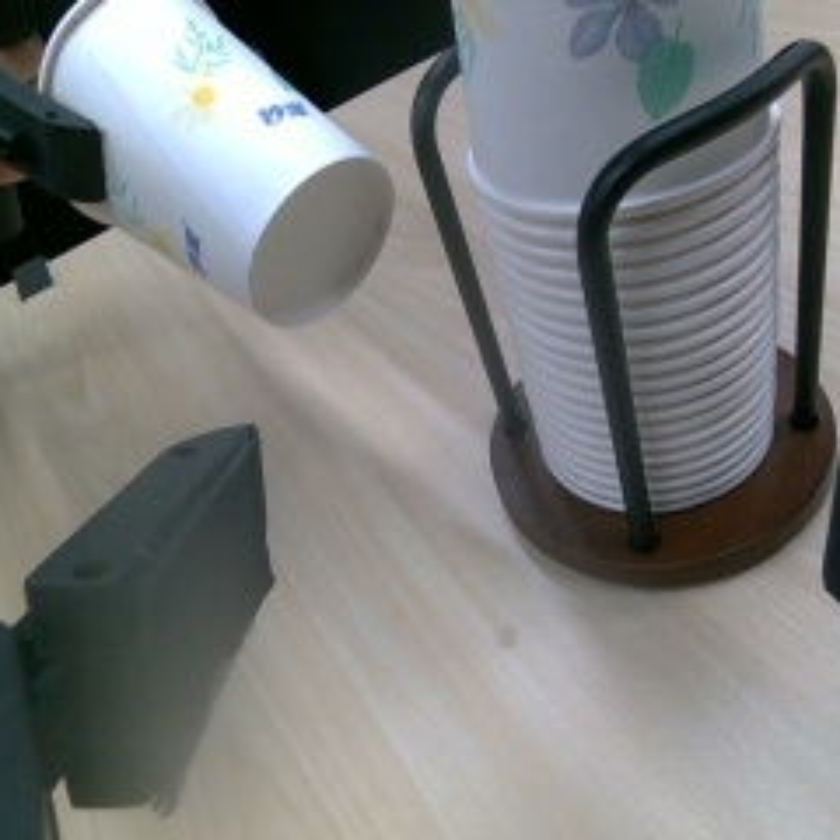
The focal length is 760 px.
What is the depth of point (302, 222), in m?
0.193
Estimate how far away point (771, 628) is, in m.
0.200
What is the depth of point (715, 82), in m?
0.145
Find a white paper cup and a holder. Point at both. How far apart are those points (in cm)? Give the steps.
White paper cup: pixel (250, 190), depth ≈ 18.2 cm
Holder: pixel (687, 547), depth ≈ 20.8 cm
Gap across the image ≈ 14.4 cm
Depth gap = 20.8 - 18.2 = 2.6 cm
Total distance = √(gap across the image² + depth gap²) = √(14.4² + 2.6²) = 14.6 cm
